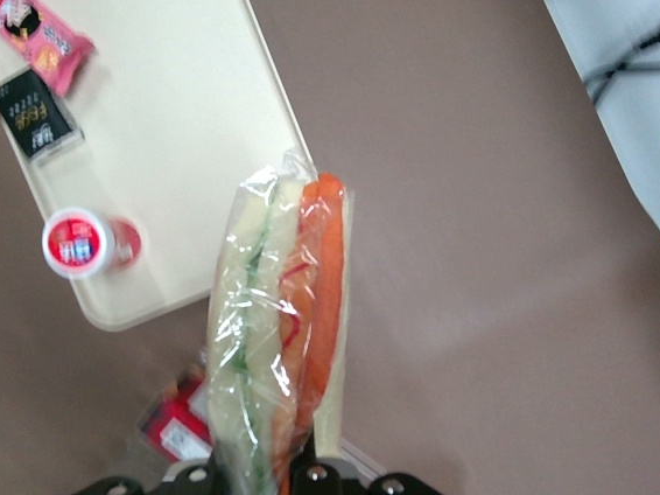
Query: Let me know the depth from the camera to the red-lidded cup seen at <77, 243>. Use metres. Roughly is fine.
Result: 0.37 m
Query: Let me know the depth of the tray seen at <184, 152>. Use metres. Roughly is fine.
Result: 0.44 m
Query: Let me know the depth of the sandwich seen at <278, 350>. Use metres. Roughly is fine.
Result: 0.13 m
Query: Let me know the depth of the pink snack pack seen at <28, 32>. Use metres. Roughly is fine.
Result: 0.40 m
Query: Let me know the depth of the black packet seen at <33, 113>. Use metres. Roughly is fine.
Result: 0.41 m
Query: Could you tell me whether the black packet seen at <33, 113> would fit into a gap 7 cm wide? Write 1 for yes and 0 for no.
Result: 1
